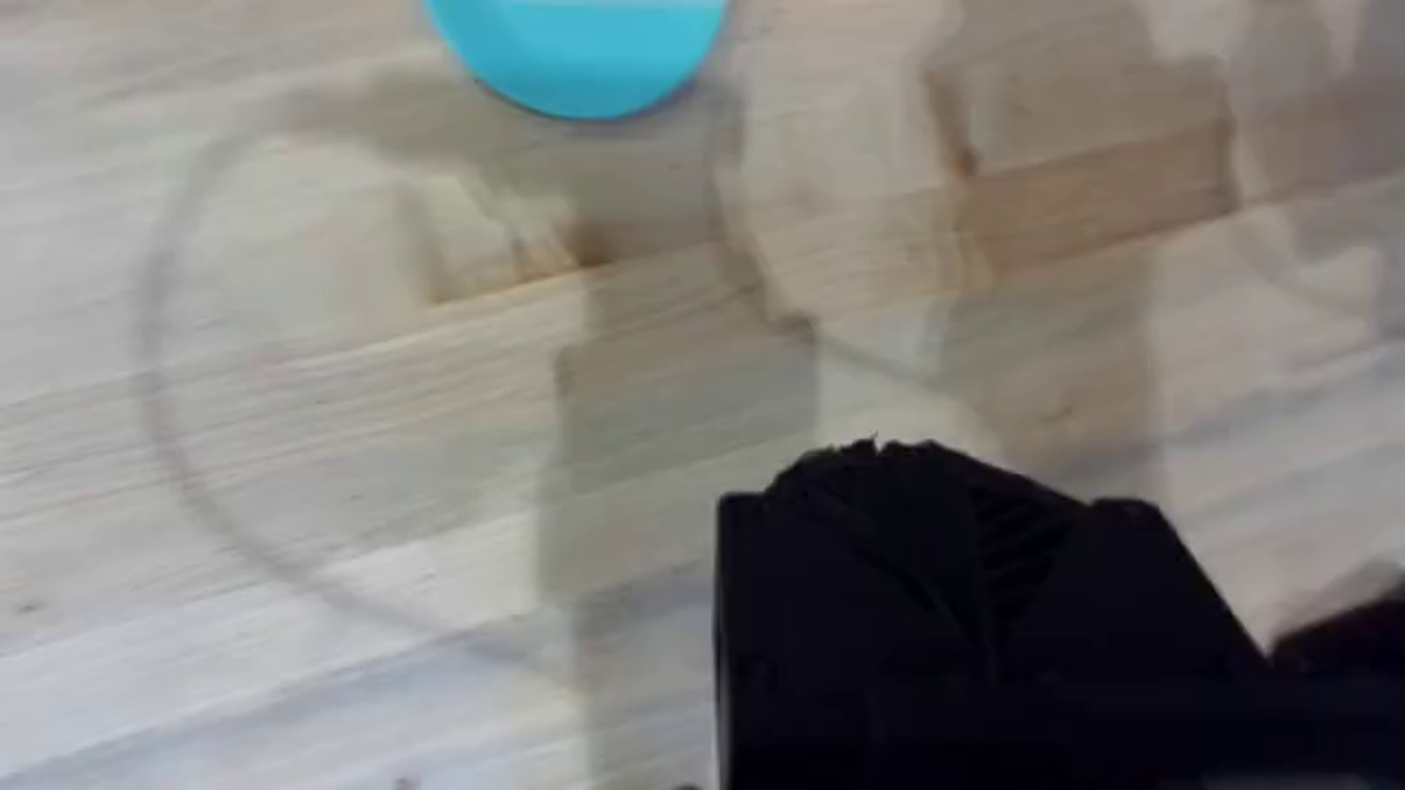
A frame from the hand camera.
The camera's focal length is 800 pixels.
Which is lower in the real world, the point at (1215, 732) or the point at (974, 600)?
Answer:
the point at (974, 600)
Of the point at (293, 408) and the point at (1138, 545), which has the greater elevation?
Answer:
the point at (1138, 545)
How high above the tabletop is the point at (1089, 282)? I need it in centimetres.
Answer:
0.0 centimetres
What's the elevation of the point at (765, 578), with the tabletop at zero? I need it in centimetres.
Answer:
22.5 centimetres
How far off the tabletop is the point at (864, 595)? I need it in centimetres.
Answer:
23.1 centimetres
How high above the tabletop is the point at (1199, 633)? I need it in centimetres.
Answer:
24.7 centimetres
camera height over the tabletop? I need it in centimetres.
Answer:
32.7 centimetres
